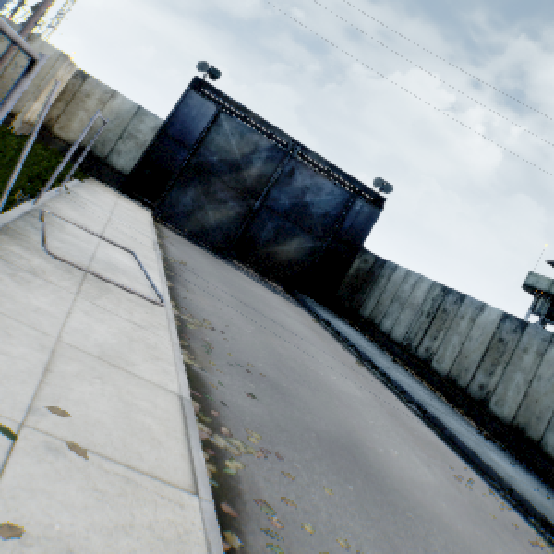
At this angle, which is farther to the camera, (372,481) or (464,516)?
(464,516)

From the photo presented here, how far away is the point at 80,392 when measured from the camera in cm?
544

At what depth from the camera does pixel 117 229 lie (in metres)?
15.3

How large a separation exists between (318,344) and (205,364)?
345 inches

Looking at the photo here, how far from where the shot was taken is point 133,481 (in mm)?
4585

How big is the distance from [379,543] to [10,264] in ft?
17.1

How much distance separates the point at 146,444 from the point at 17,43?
3.17 metres

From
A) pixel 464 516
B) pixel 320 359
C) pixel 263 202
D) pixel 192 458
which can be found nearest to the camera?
pixel 192 458

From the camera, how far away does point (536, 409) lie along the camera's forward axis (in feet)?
53.9

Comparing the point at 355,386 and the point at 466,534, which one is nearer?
the point at 466,534

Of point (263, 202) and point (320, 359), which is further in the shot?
point (263, 202)

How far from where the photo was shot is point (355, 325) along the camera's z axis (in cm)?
2802

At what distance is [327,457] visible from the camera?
324 inches

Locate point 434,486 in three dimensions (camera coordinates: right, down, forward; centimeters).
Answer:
(253, 315, 981)

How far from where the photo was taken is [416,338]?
23267mm

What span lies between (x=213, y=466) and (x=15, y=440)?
2.33m

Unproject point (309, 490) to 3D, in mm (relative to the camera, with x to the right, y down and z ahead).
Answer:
(404, 2146, 6817)

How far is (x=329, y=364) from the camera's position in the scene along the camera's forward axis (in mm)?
15291

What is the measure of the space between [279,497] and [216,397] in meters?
2.03

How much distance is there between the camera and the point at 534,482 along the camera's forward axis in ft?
46.4

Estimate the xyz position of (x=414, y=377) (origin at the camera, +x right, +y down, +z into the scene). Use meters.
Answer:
(4.95, 3.37, 21.44)

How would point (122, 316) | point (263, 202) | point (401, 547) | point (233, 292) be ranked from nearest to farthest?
1. point (401, 547)
2. point (122, 316)
3. point (233, 292)
4. point (263, 202)

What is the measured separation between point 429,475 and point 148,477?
6754mm
